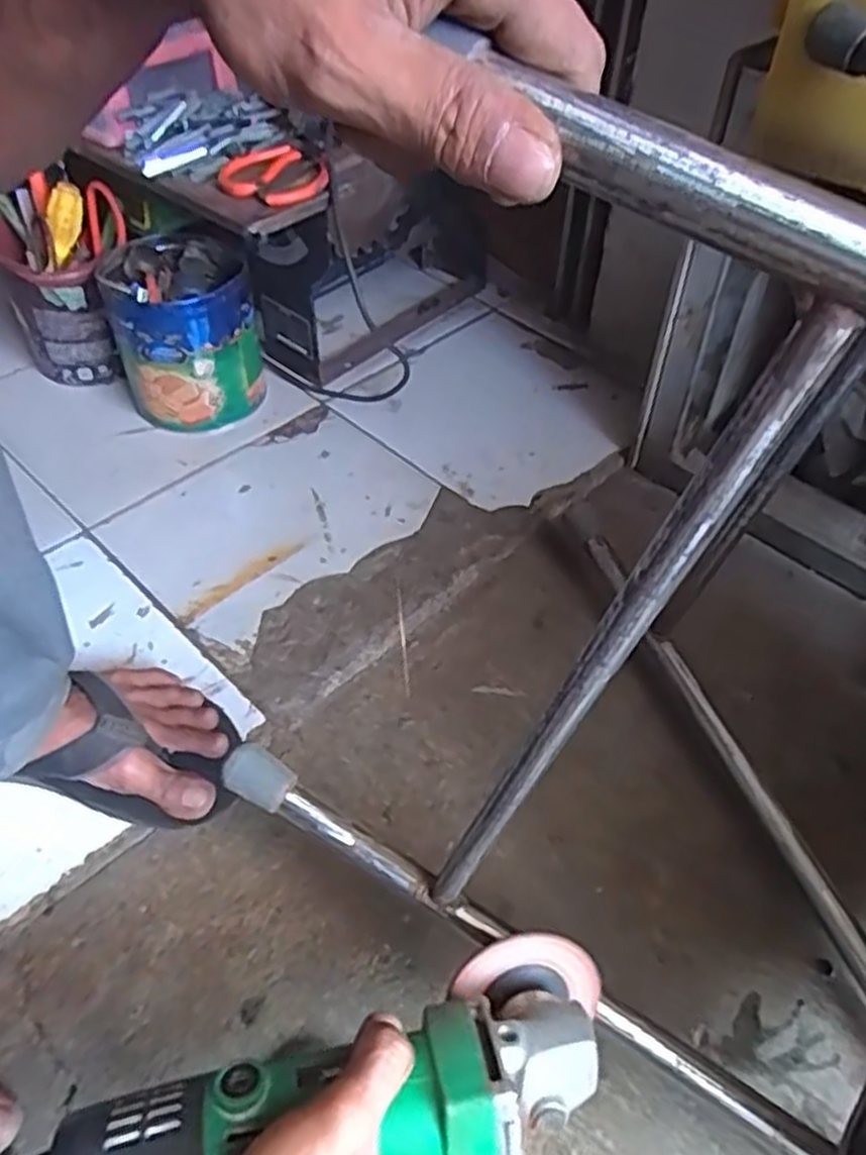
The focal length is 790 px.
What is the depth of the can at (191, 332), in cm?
85.8
